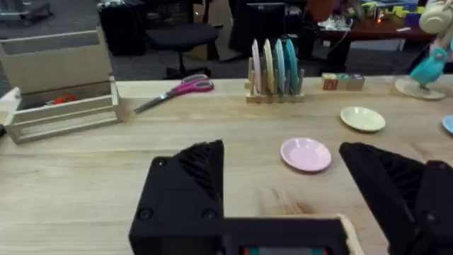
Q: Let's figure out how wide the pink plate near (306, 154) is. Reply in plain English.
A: 79 mm
